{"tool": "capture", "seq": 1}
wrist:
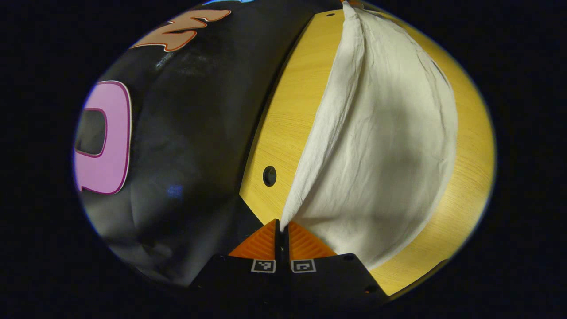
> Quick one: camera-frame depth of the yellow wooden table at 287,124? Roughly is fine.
329 millimetres
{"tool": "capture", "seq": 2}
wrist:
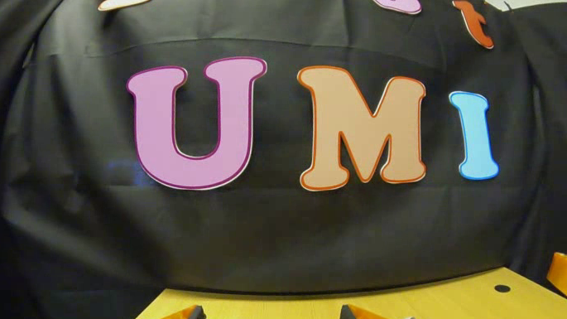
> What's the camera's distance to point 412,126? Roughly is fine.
577 millimetres
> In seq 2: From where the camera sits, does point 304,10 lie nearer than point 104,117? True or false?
false
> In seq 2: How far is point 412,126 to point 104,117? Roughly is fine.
721 millimetres
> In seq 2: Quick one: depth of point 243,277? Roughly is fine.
560 millimetres
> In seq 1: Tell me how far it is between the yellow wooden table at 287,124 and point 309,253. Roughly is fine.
306 millimetres
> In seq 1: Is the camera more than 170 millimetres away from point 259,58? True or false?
true
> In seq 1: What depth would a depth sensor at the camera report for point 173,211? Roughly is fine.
277 millimetres
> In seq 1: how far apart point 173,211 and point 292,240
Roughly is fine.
363 millimetres
